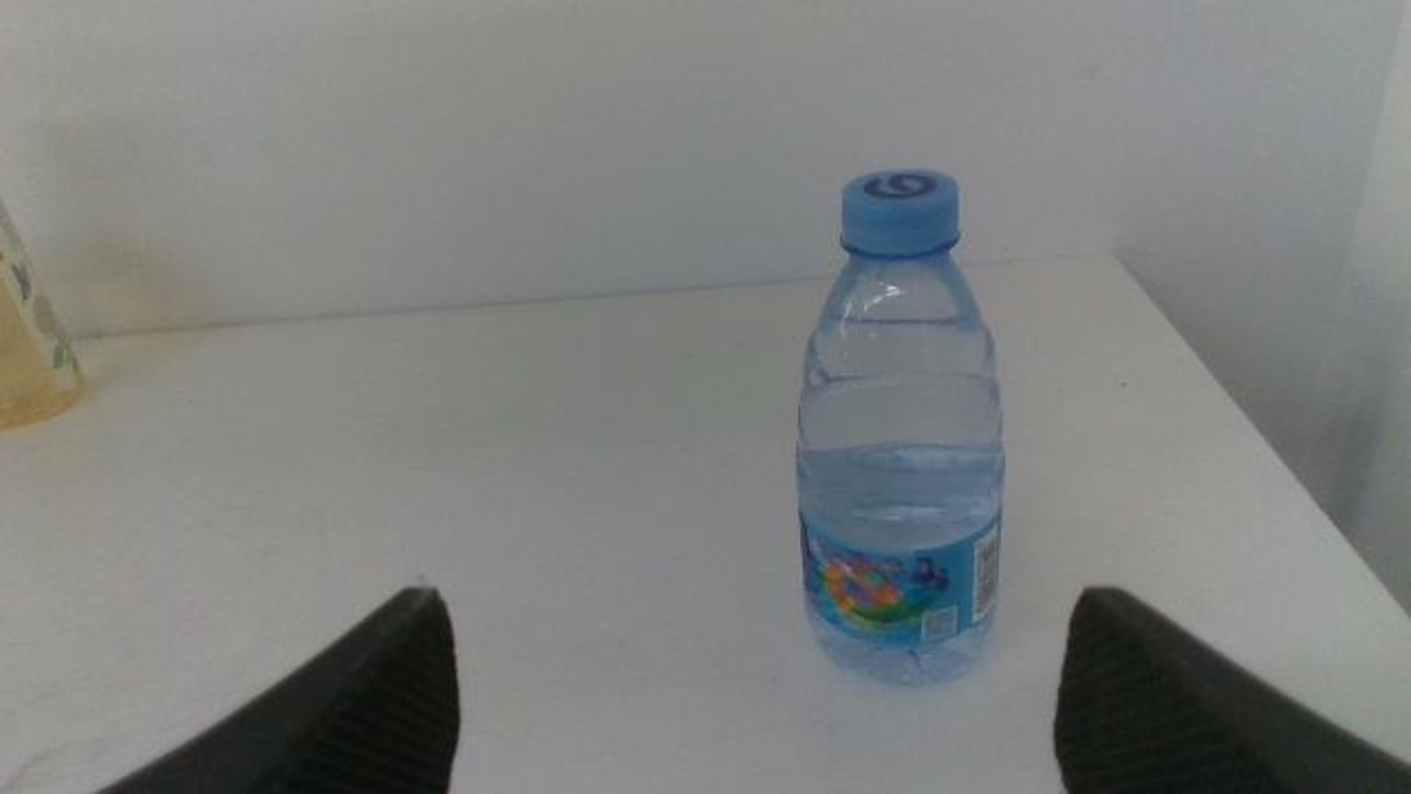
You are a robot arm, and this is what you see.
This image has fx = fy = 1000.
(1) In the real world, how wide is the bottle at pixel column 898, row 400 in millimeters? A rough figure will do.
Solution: 58mm
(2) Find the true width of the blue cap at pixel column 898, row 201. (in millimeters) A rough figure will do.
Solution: 29mm
